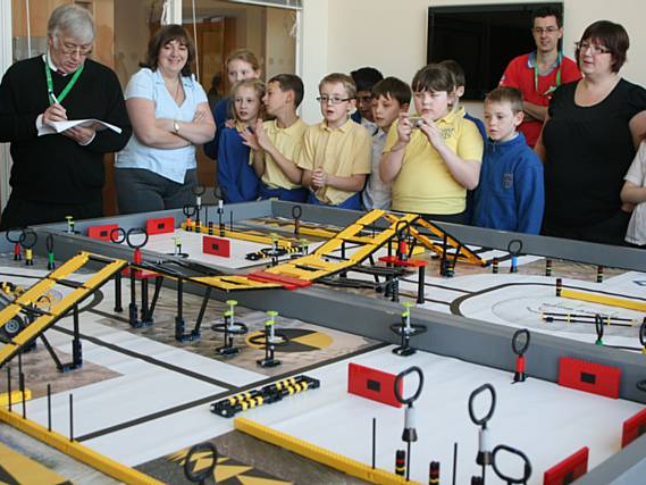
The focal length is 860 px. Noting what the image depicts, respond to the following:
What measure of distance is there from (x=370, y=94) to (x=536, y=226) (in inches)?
86.3

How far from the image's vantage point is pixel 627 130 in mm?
4265

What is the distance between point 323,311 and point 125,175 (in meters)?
2.42

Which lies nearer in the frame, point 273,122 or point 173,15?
point 273,122

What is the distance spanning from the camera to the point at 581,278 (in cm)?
304

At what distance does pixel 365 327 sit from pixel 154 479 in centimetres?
97

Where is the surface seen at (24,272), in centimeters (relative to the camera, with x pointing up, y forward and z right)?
(-10, 301, -104)

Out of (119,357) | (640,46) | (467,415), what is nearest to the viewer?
(467,415)

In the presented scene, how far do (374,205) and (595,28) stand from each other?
1.42 meters

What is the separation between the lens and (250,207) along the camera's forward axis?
4.26 m

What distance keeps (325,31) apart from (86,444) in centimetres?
686

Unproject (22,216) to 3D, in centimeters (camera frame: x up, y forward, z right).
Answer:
(12, 399, -138)

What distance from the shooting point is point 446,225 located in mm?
3726

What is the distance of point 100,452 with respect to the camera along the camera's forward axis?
1558 mm

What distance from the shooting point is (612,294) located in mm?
2809

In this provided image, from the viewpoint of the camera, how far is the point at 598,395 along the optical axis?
6.15 ft

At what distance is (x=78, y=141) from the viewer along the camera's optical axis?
3.99 meters

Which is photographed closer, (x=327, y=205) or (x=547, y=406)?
(x=547, y=406)

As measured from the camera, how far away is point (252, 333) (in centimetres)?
232

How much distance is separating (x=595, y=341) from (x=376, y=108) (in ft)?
9.37

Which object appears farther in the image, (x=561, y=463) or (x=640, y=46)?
(x=640, y=46)

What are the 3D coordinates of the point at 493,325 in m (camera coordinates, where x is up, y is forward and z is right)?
(-0.20, 2.12, 0.42)

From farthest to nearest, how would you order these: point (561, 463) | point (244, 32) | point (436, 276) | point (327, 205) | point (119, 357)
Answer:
point (244, 32), point (327, 205), point (436, 276), point (119, 357), point (561, 463)
